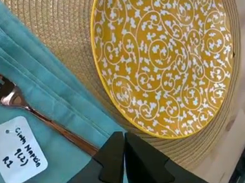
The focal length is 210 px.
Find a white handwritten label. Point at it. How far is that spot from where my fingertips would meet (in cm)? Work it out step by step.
Where the fingertips would meet: pixel (122, 141), depth ≈ 11.0 cm
White handwritten label: pixel (15, 150), depth ≈ 17.3 cm
Forward = object depth − fingertip depth = 17.3 − 11.0 = 6.3 cm
Right of the fingertips ≈ -8.4 cm
Down from the fingertips ≈ 1.9 cm
Straight-line distance = √(forward² + right² + down²) = √(6.3² + (-8.4)² + 1.9²) = 10.7 cm
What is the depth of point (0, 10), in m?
0.166
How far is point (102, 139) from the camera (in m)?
0.211
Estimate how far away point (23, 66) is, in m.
0.174
